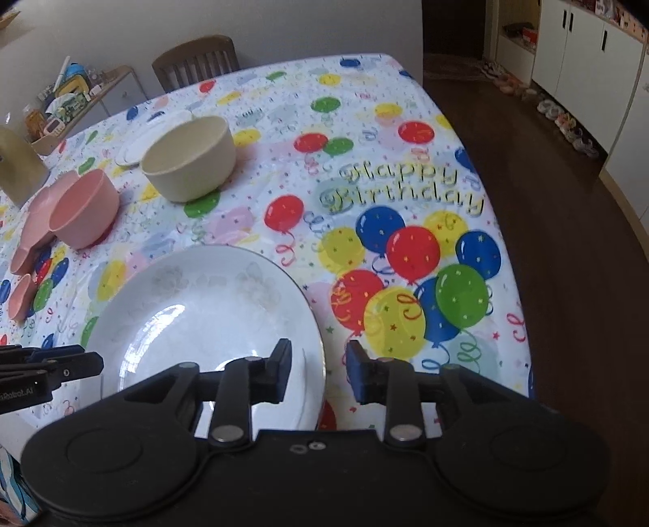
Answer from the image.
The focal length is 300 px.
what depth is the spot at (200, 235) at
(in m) Along the camera's viewing axis, the spot at (200, 235) is 0.29 metres out.
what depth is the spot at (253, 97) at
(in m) Along the camera's viewing axis, the spot at (253, 97) is 0.44 metres out.
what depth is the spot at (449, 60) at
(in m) Along the camera's viewing axis, the spot at (449, 60) is 2.03 metres out.
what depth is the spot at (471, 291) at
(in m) Along the camera's viewing axis, the spot at (471, 291) is 0.21 metres out.
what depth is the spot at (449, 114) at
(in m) Along the camera's viewing axis, the spot at (449, 114) is 1.58 metres out.
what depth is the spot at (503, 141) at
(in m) Along the camera's viewing axis, the spot at (503, 141) is 1.40 metres out.
